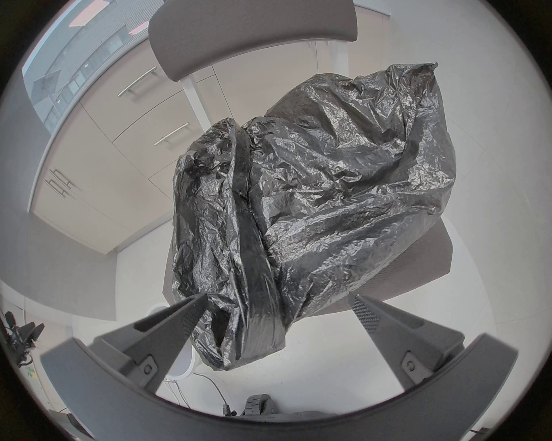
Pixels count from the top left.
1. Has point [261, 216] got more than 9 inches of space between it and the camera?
no
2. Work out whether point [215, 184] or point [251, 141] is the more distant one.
point [251, 141]
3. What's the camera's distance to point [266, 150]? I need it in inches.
7 inches
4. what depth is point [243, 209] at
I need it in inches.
6 inches
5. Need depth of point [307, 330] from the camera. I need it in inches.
18 inches
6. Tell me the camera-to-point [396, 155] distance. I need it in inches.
5 inches
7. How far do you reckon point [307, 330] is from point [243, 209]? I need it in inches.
21 inches
